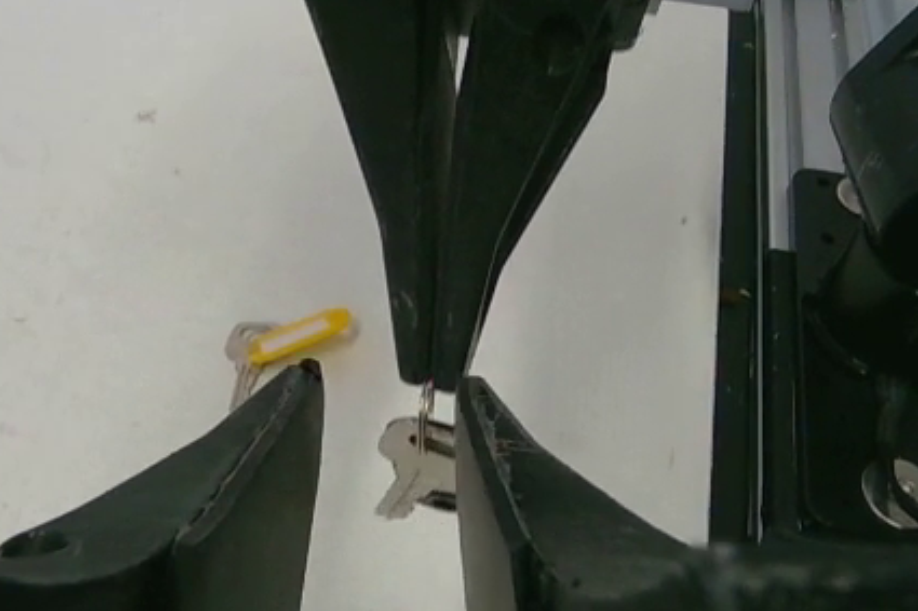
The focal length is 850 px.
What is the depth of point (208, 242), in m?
0.420
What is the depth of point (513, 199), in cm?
14.6
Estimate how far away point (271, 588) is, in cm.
10.0
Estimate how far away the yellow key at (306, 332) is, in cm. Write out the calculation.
Real size ~ 4.7 cm
Edges: (250, 354), (351, 316)
Apparent size = sqrt((351 - 250)**2 + (354 - 316)**2) = 108 px
Depth = focal length * real size / apparent size = 850 * 4.7 / 108 = 37.0 cm
